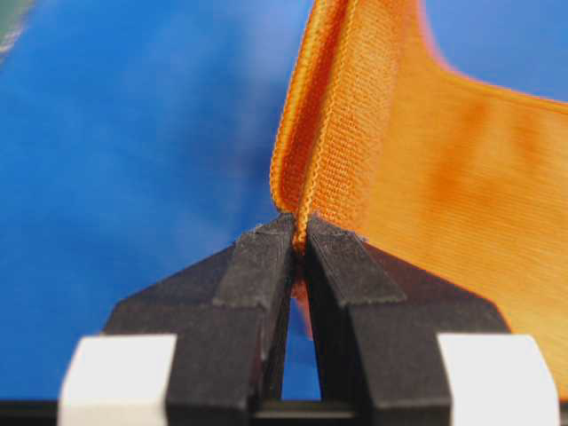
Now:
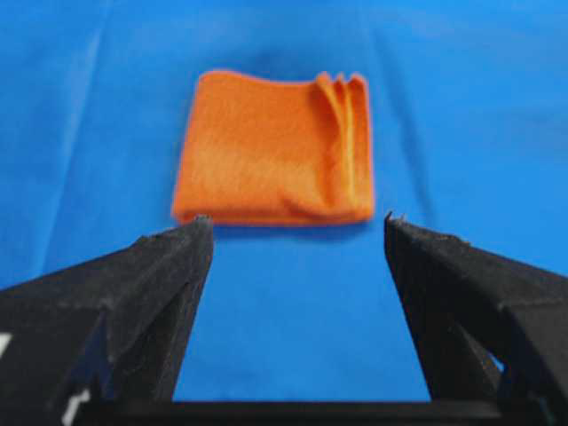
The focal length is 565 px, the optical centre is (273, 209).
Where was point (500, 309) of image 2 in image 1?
on the gripper
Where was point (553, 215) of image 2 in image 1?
out of view
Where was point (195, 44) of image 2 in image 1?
out of view
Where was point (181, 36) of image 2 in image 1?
out of view
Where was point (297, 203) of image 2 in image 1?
out of view
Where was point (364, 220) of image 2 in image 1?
out of view
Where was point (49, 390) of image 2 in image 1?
on the gripper
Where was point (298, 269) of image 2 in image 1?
out of view
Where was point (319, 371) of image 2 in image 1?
out of view
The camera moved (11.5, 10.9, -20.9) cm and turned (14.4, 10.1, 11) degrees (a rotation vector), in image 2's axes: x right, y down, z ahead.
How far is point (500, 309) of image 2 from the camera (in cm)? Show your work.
Match in image 1: it moves with the camera, so can't triangulate
Estimated depth ~ 9.2 cm
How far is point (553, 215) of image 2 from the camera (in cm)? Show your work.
Match in image 1: out of view, so can't triangulate
Estimated depth ~ 40.4 cm
